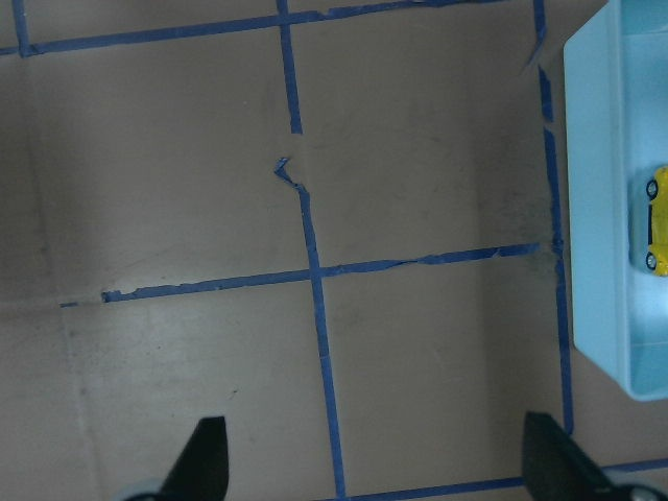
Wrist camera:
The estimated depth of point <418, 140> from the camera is 46 centimetres.
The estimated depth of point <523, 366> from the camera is 49 centimetres.
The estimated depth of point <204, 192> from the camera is 46 centimetres.
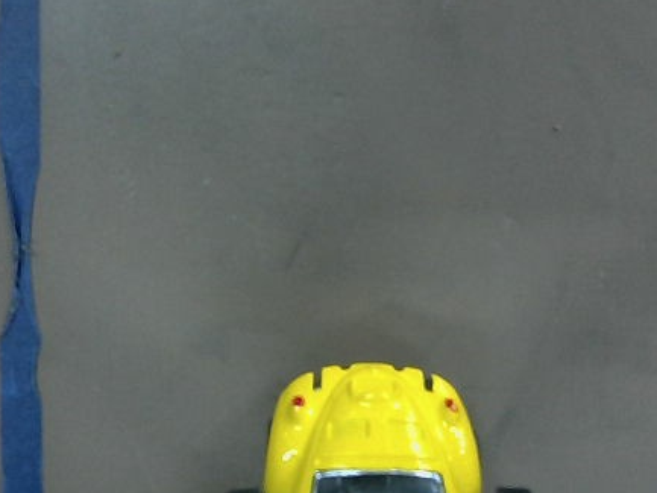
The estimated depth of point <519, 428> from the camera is 17 centimetres.
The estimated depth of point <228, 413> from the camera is 17 centimetres.
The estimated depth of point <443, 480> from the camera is 14 centimetres.
